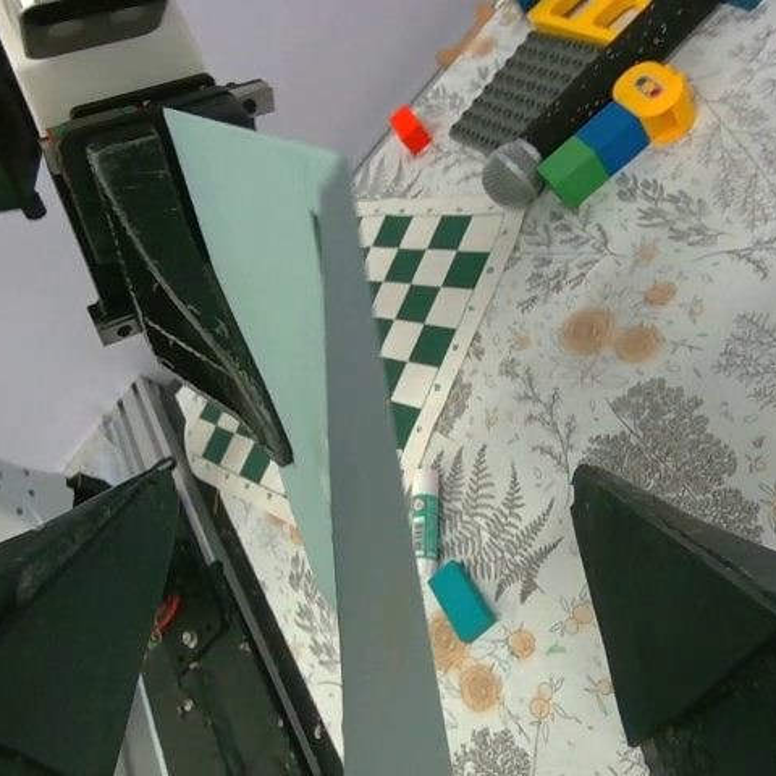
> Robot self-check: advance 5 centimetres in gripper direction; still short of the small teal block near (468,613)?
yep
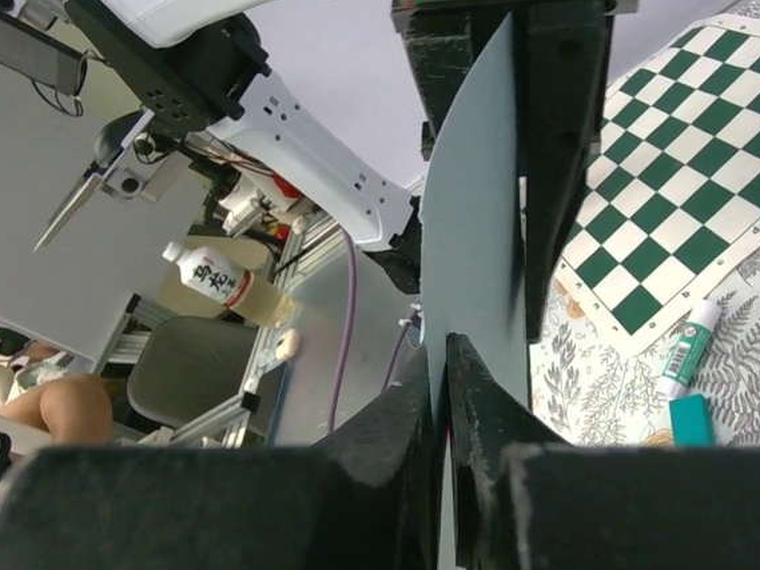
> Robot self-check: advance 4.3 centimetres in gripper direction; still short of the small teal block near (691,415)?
yep
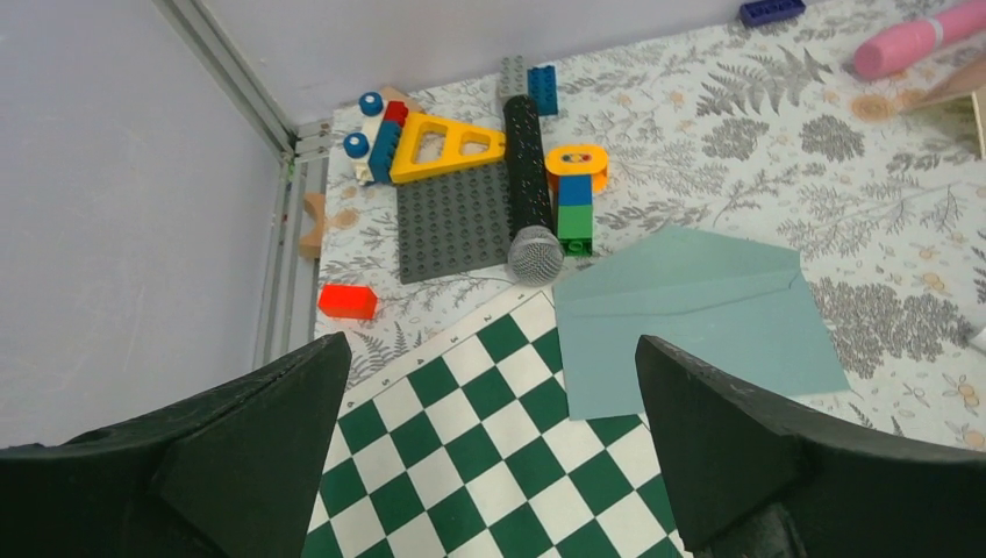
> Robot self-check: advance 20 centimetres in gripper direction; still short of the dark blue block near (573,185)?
yep
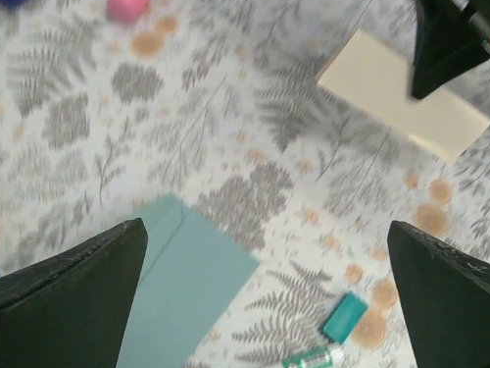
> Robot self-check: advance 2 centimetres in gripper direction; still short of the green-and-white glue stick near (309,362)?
yep
